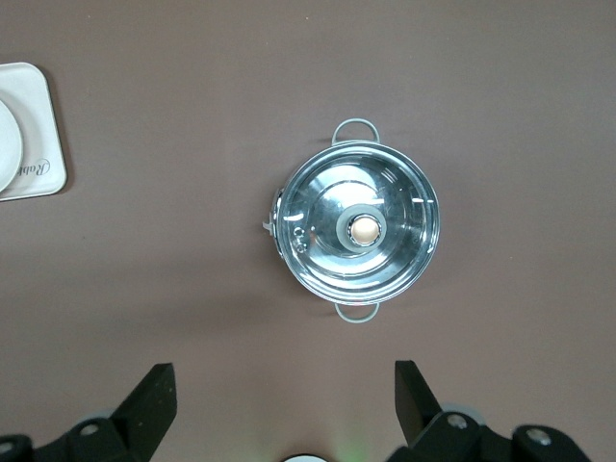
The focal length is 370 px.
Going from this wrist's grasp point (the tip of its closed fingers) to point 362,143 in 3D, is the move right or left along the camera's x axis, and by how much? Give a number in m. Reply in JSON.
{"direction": "right", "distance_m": 0.088}

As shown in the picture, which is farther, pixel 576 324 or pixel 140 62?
pixel 576 324

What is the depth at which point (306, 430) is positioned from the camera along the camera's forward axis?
2.382 feet

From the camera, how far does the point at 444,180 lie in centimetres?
67.1

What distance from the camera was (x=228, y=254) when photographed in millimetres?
678

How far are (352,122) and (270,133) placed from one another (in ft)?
0.47

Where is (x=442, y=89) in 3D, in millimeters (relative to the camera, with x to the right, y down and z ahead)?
(232, -251, 651)

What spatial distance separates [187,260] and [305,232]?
0.23 m

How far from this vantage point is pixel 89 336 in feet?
2.26

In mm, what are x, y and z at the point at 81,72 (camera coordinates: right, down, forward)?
(-391, -273, 629)

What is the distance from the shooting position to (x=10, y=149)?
0.64 meters

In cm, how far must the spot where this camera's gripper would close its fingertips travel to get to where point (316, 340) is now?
55.9

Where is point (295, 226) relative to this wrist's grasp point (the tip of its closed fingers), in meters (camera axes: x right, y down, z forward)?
(-0.012, -0.069, 0.427)

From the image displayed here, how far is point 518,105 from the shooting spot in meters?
0.66

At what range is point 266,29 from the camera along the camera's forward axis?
24.78 inches

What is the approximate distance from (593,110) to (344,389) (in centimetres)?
68.8

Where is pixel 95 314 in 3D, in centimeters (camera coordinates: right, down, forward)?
(-39.7, 15.1, 68.4)

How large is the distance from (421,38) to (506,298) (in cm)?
50.0

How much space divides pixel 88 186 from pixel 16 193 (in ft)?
0.40

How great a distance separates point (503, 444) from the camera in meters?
0.10

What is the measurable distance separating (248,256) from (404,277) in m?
0.28

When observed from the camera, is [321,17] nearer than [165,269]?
Yes

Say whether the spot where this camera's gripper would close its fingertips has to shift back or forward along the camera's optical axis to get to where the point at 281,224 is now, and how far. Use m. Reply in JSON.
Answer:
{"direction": "forward", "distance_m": 0.399}

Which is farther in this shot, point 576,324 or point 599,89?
point 576,324

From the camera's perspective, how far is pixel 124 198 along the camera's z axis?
2.161 ft
